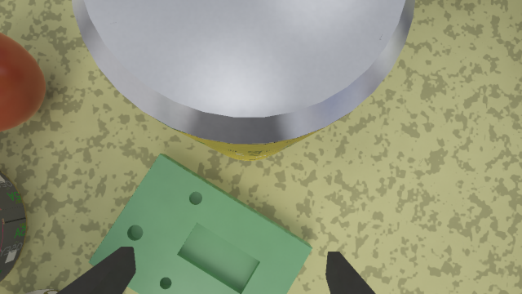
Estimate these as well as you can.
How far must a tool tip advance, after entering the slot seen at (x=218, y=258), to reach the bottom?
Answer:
5 mm.
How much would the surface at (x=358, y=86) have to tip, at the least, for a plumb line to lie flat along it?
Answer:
45°.
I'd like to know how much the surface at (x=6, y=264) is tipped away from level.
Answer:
90°.
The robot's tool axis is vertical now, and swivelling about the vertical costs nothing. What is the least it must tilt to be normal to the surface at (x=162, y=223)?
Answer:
0°.
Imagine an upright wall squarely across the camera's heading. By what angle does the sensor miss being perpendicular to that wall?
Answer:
5°.
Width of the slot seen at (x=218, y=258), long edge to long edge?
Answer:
22 mm.
